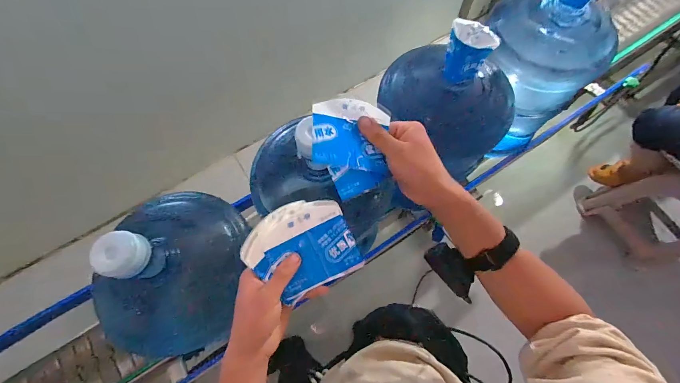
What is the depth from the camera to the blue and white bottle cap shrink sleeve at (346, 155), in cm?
35.5
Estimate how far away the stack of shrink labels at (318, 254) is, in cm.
35.5
